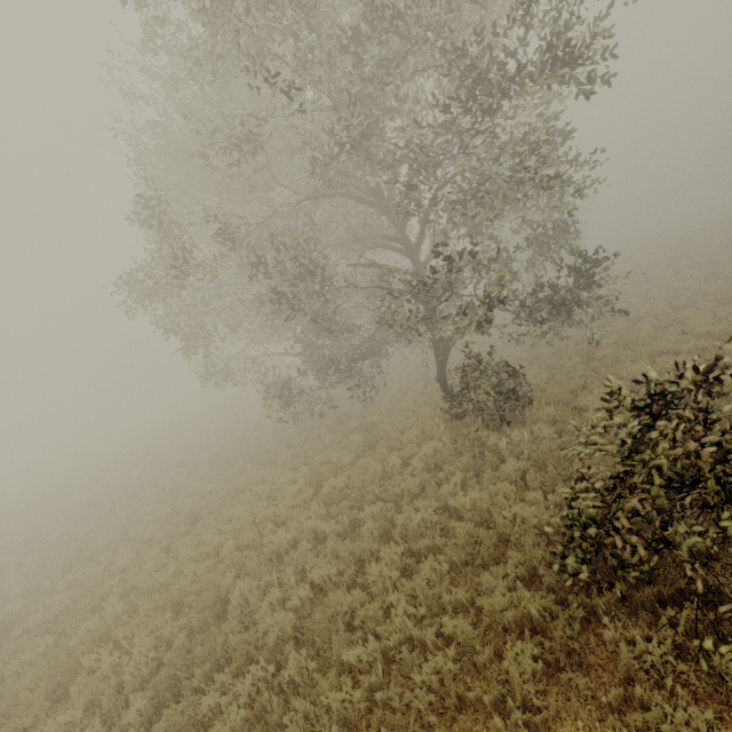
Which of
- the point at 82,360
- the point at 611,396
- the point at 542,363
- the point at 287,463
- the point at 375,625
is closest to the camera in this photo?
the point at 611,396

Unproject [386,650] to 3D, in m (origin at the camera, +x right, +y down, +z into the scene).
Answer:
(0.30, 4.31, 5.55)

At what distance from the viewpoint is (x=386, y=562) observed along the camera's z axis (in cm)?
720

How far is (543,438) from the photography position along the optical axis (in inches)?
377

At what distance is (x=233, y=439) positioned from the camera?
837 inches

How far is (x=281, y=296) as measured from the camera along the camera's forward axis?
35.6ft

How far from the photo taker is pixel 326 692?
4.95 m

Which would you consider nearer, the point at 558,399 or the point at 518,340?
the point at 558,399

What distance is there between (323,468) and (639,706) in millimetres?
9687

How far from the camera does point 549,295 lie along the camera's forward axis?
10844mm

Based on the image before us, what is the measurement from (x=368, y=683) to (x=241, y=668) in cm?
215

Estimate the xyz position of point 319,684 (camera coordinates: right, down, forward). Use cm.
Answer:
(-66, 454, 521)

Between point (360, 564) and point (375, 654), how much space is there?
2.78 metres

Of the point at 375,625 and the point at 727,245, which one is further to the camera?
the point at 727,245

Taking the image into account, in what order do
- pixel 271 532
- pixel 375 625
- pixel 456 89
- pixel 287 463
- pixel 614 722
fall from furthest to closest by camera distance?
pixel 287 463
pixel 271 532
pixel 456 89
pixel 375 625
pixel 614 722

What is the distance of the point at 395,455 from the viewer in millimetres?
10641

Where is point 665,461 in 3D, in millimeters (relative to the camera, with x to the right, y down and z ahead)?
(3044, 972, 3725)

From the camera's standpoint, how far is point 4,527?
19266mm

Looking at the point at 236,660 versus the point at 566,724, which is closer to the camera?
the point at 566,724

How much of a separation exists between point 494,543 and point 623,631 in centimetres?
260

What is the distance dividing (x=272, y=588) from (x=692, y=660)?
683 centimetres

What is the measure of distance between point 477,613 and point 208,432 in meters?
22.1

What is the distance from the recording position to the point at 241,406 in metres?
31.4
